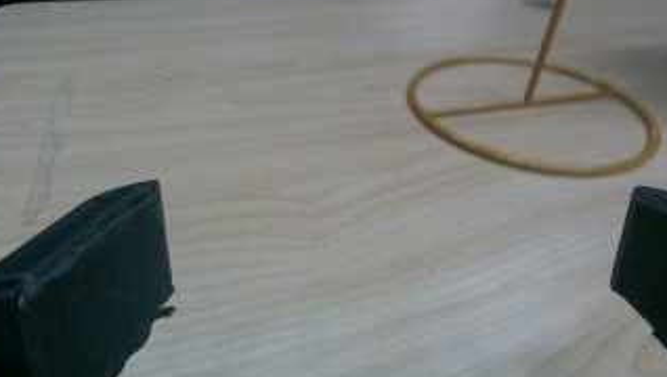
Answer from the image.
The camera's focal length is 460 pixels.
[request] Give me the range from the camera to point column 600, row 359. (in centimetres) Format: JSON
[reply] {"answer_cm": 15.2}
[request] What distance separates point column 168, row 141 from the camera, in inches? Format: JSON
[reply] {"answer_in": 10.0}
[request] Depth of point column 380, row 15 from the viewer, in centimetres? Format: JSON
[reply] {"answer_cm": 45.1}
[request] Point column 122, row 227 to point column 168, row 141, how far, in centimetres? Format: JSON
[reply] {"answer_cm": 19.1}
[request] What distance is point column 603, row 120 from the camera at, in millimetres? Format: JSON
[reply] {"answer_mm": 291}
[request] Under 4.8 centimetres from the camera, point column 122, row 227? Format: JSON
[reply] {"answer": false}
